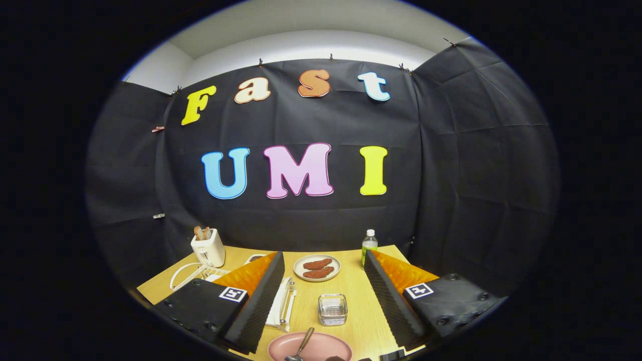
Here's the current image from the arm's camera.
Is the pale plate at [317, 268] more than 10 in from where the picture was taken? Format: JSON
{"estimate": true}
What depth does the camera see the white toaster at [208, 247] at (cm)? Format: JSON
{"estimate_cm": 52.7}
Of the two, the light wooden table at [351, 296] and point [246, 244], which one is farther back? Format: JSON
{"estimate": "point [246, 244]"}
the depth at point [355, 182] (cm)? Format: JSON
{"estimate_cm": 85.2}
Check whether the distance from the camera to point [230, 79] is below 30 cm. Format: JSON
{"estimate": false}
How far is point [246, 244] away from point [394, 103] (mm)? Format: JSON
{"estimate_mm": 1329}
